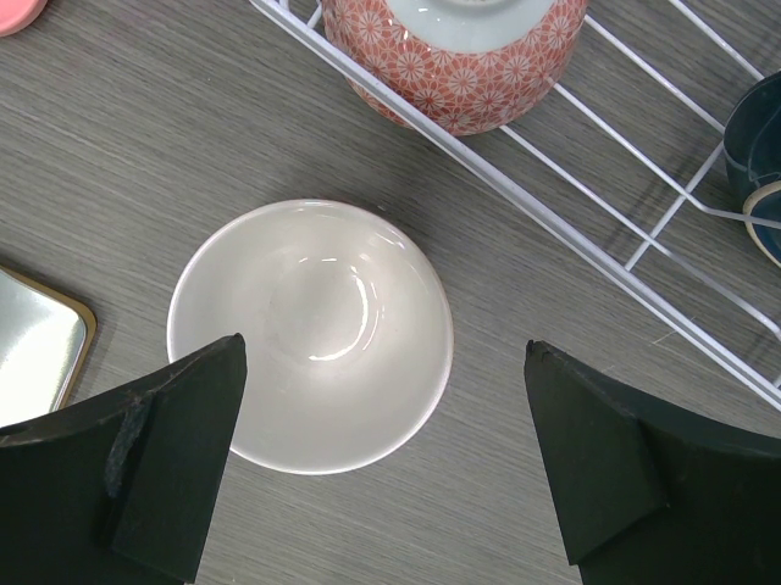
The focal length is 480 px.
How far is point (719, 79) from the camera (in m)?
0.24
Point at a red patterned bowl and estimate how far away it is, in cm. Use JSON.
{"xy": [472, 61], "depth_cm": 17.6}
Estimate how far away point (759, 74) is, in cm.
23.6
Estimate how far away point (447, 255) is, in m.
0.25
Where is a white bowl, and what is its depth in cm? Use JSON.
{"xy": [334, 301], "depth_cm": 24.9}
